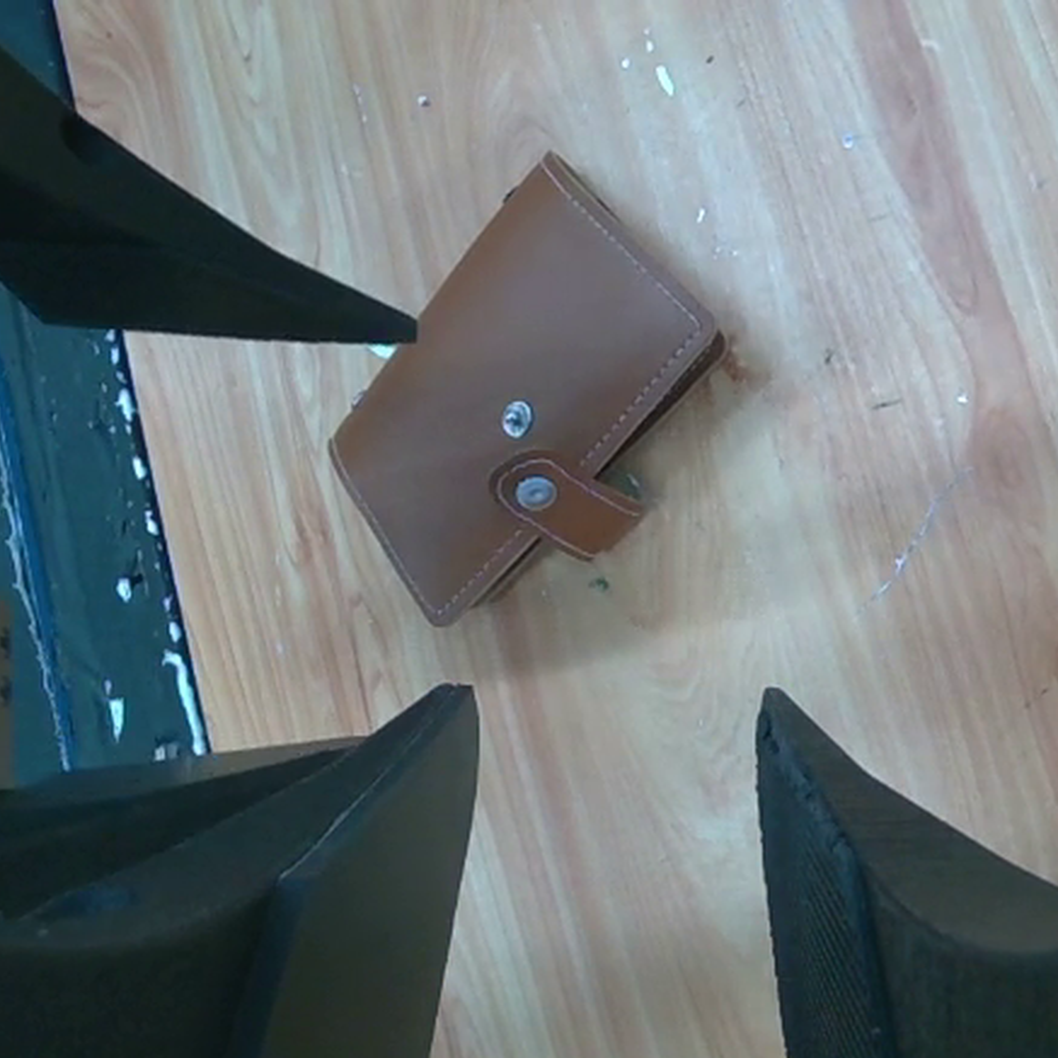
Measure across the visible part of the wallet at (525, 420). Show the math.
Actual span ≈ 10.3 cm
Endpoints: (404, 582), (650, 255)
Span in the image = sqrt((650 - 404)^2 + (582 - 255)^2) = 409 px
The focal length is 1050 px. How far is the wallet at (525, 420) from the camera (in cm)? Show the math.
Depth = focal length * actual span / span in the image = 1050 * 10.3 / 409 = 26.4 cm
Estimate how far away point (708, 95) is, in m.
0.265
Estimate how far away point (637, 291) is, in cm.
24.7
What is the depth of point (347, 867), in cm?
8.9
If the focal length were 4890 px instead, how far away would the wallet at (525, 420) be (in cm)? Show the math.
Depth = focal length * actual span / span in the image = 4890 * 10.3 / 409 = 123.1 cm
